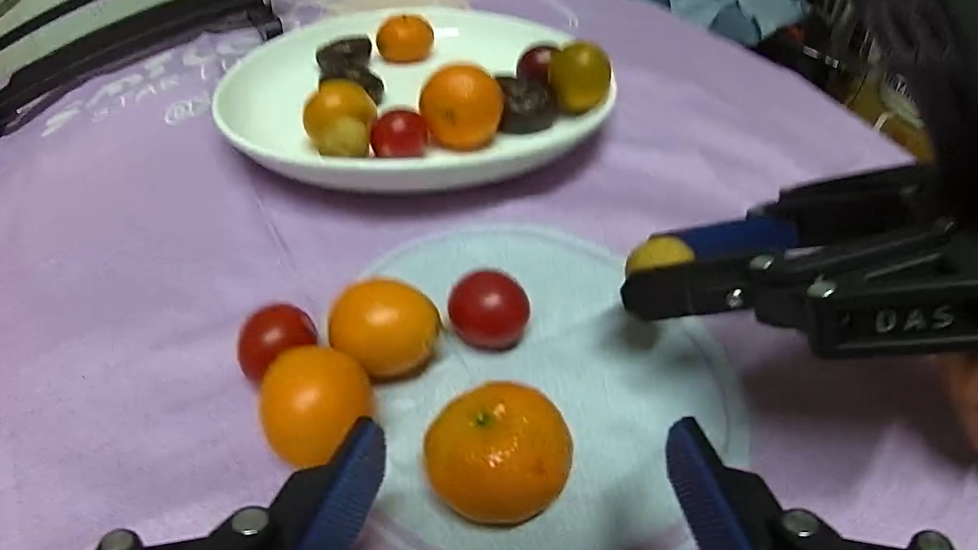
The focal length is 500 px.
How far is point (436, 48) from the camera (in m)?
0.362
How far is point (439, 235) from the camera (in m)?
0.224
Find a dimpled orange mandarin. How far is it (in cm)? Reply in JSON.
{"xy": [497, 451], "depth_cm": 12.7}
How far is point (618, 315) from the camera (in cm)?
20.5
